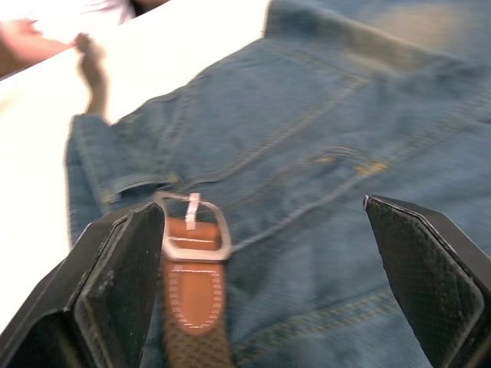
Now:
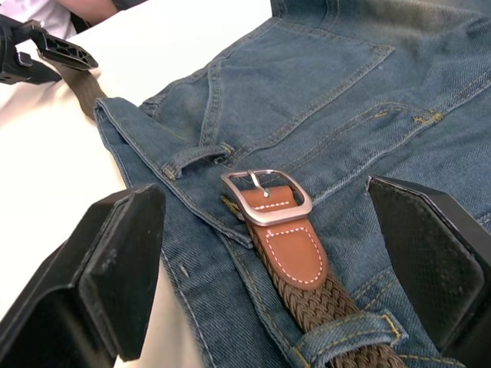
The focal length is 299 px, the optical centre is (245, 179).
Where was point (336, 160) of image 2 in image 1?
[266, 207]
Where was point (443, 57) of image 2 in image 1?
[407, 96]
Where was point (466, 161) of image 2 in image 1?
hidden
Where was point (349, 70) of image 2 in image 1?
[313, 103]
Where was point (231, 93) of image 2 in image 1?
[196, 119]
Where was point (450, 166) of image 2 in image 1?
hidden
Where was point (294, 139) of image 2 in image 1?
[237, 177]
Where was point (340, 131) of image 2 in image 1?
[280, 174]
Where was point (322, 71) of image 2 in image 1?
[287, 102]
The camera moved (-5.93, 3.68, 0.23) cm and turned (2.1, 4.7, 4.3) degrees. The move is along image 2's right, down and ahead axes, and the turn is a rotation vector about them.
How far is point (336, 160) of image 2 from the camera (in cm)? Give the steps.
Match in image 1: (266, 207)
Lens distortion: small
Corrected for the turn = (266, 207) rotated by (-2.1, -4.7, -4.3) degrees = (244, 217)
Parallax in x = 244 − 336 = -92 px
Pixels from centre = 244 − 245 = -1 px
Depth = (focal length × move right − pixels from centre × move ahead) ÷ parallax = (299 × (-5.93) − (-1) × 0.23) ÷ (-92) = (-1773.07 − (-0.23)) ÷ (-92) = -1772.84 ÷ (-92) = 19.3 cm
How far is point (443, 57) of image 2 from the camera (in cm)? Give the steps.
Match in image 1: (407, 96)
Lens distortion: small
Corrected for the turn = (407, 96) rotated by (-2.1, -4.7, -4.3) degrees = (369, 100)
Parallax in x = 369 − 443 = -74 px
Pixels from centre = 369 − 245 = 124 px
Depth = (focal length × move right − pixels from centre × move ahead) ÷ parallax = (299 × (-5.93) − 124 × 0.23) ÷ (-74) = (-1773.07 − 28.52) ÷ (-74) = -1801.59 ÷ (-74) = 24.3 cm
